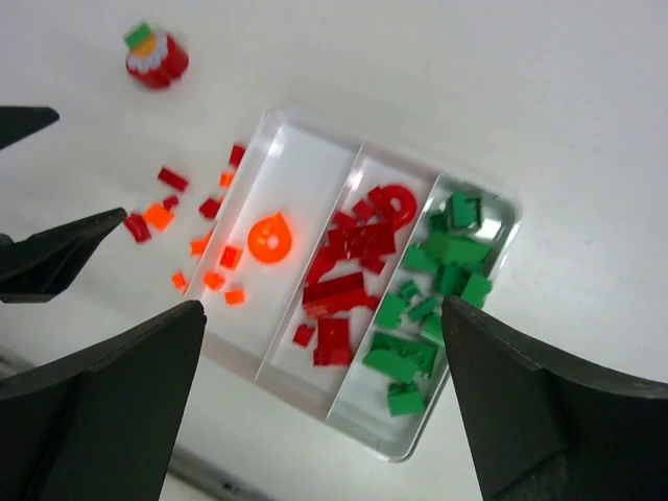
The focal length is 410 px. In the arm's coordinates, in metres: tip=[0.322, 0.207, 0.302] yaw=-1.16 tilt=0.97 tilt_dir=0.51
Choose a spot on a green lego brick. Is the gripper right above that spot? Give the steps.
Green lego brick: pixel (404, 399)
Spot straight below the gripper: (369, 295)
Offset right in the image ≈ 0.032 m
Offset up in the image ≈ -0.097 m
Image right, in the arm's axes = (cos(yaw), sin(yaw)) = (cos(-1.16), sin(-1.16)) = (0.399, -0.917)
Image up, in the arm's axes = (-sin(yaw), cos(yaw)) = (0.917, 0.399)
Move = offset right × image right + offset up × image up = 0.032 × (0.399, -0.917) + (-0.097) × (0.917, 0.399) = (-0.076, -0.068) m
Goal = tip + move = (0.322, 0.207) + (-0.076, -0.068) = (0.246, 0.139) m
Distance to move = √((-0.076)² + (-0.068)²) = 0.102 m
Lined up (within 0.02 m)? 0.102 ≥ 0.02, so no
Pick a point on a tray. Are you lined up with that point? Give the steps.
Tray: pixel (303, 169)
Spot straight below the gripper: (369, 295)
Offset right in the image ≈ -0.069 m
Offset up in the image ≈ 0.134 m
Image right, in the arm's axes = (cos(yaw), sin(yaw)) = (cos(-1.16), sin(-1.16)) = (0.399, -0.917)
Image up, in the arm's axes = (-sin(yaw), cos(yaw)) = (0.917, 0.399)
Move = offset right × image right + offset up × image up = -0.069 × (0.399, -0.917) + 0.134 × (0.917, 0.399) = (0.095, 0.117) m
Goal = tip + move = (0.322, 0.207) + (0.095, 0.117) = (0.417, 0.324) m
Distance to move = √(0.095² + 0.117²) = 0.151 m
Lined up (within 0.02 m)? 0.151 ≥ 0.02, so no
